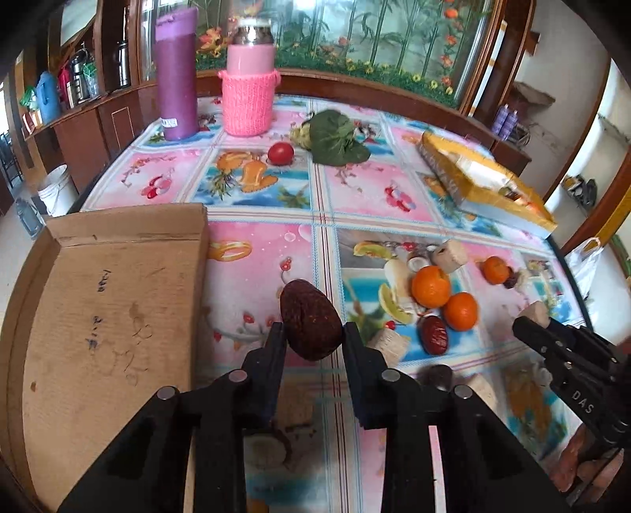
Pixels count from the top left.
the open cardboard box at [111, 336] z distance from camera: 12.6 cm
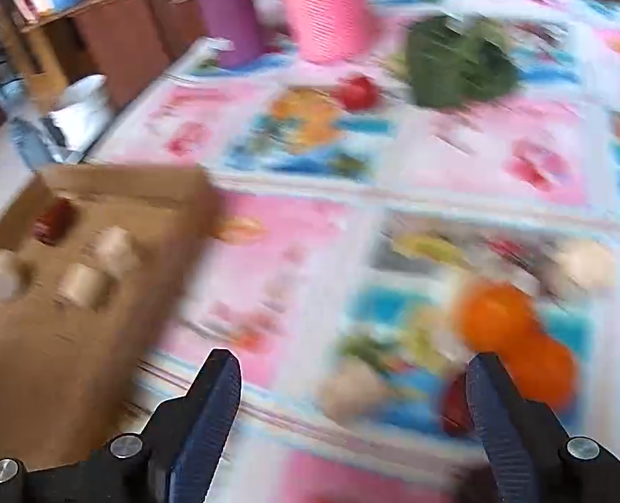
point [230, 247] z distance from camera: 28.2 cm
